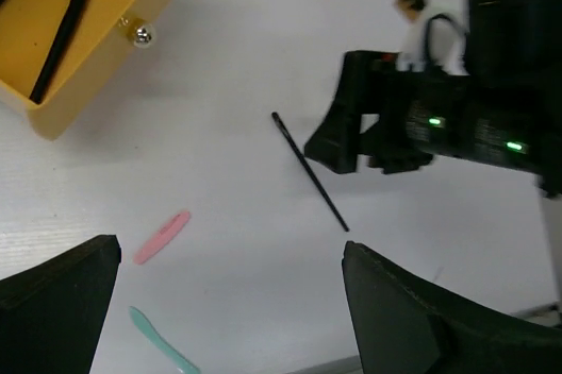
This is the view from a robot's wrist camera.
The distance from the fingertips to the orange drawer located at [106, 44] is 0.236 meters.
